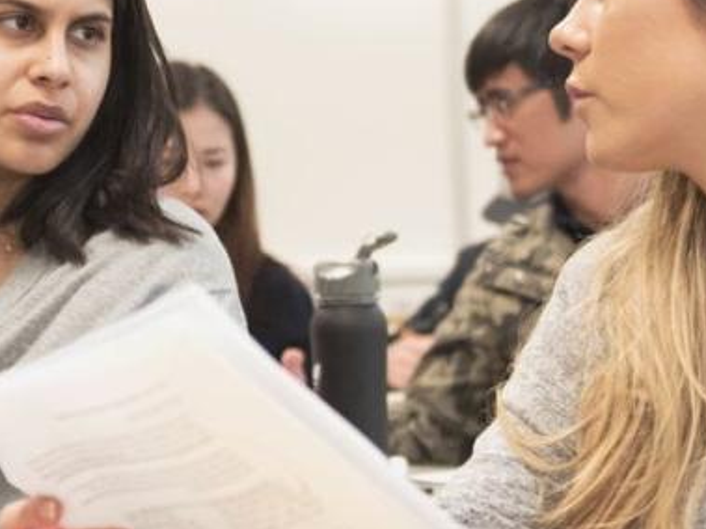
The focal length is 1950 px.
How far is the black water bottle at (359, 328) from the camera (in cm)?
221.1
